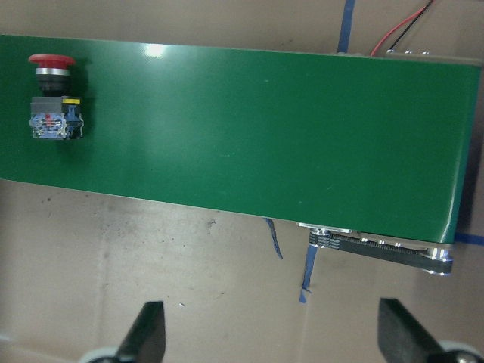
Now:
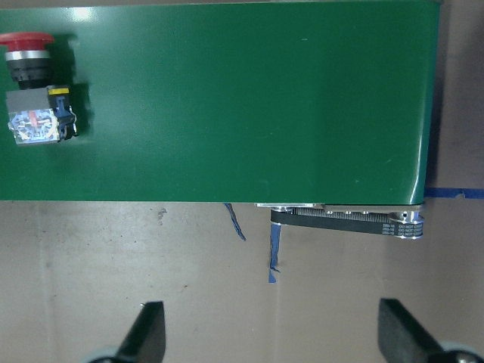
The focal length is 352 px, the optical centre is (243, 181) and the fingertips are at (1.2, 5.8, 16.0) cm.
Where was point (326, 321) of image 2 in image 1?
[349, 348]
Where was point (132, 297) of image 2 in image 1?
[173, 296]
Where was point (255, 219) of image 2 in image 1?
[294, 240]
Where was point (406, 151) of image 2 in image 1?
[441, 194]
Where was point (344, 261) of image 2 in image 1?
[373, 291]
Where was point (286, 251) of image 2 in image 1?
[320, 274]
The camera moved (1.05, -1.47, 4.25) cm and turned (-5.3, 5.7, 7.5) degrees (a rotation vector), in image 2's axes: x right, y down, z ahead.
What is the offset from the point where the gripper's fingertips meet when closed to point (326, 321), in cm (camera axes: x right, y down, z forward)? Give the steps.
In image 1: (349, 348)
Lens distortion: small
With the camera's turn undone = (349, 348) rotated by (5.3, -5.7, -7.5) degrees = (326, 294)
Disparity in y = 294 - 321 = -27 px
Pixels from centre = 294 - 181 = 113 px
Depth = (focal length * move down - pixels from centre * move ahead) / disparity = (352 * (-1.47) - 113 * 4.25) / (-27) = (-517.44 - 480.25) / (-27) = -997.69 / (-27) = 37.0 cm
Right of the camera = (x - centre x) * depth / focal length = (326 - 243) * 37.0 / 352 = 8.7 cm
Down from the camera = (y - centre y) * depth / focal length = (321 - 181) * 37.0 / 352 = 14.7 cm
From the fingertips = (right, down, depth) - fingertips = (8.7, 14.7, 37.0) - (1.2, 5.8, 16.0) = (7.5, 8.9, 21.0) cm
Would the fingertips close on that exact spot? no
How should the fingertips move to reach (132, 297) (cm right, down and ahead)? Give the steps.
In image 1: (173, 296)
Lens distortion: small
With the camera's turn undone = (173, 296) rotated by (5.3, -5.7, -7.5) degrees = (152, 273)
Disparity in y = 273 - 297 = -24 px
Pixels from centre = 273 - 181 = 92 px
Depth = (focal length * move down - pixels from centre * move ahead) / disparity = (352 * (-1.47) - 92 * 4.25) / (-24) = (-517.44 - 391) / (-24) = -908.44 / (-24) = 37.9 cm
Right of the camera = (x - centre x) * depth / focal length = (132 - 243) * 37.9 / 352 = -12.0 cm
Down from the camera = (y - centre y) * depth / focal length = (297 - 181) * 37.9 / 352 = 12.5 cm
From the fingertips = (right, down, depth) - fingertips = (-12.0, 12.5, 37.9) - (1.2, 5.8, 16.0) = (-13.2, 6.7, 21.9) cm
Would the fingertips close on that exact spot? no
